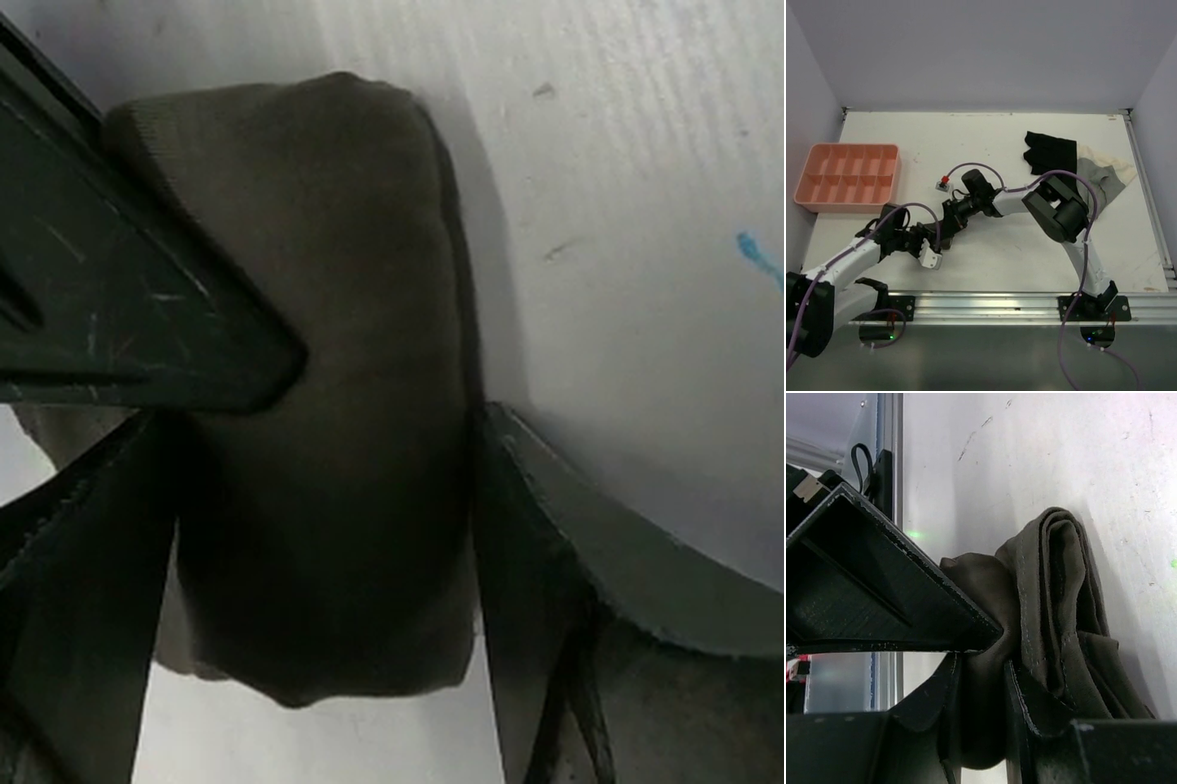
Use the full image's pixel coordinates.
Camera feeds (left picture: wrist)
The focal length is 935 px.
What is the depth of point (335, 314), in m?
0.135
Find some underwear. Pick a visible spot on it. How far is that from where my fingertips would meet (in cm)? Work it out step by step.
Where the fingertips would meet: pixel (332, 415), depth ≈ 14.8 cm
Underwear: pixel (347, 256), depth ≈ 13.5 cm
Ahead = object depth − fingertip depth = 13.5 − 14.8 = -1.3 cm
Right of the fingertips ≈ 0.3 cm
Down from the fingertips ≈ -2.5 cm
Total distance = √(ahead² + right² + down²) = √((-1.3)² + 0.3² + (-2.5)²) = 2.8 cm
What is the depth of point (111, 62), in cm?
18.2
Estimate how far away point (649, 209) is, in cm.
13.4
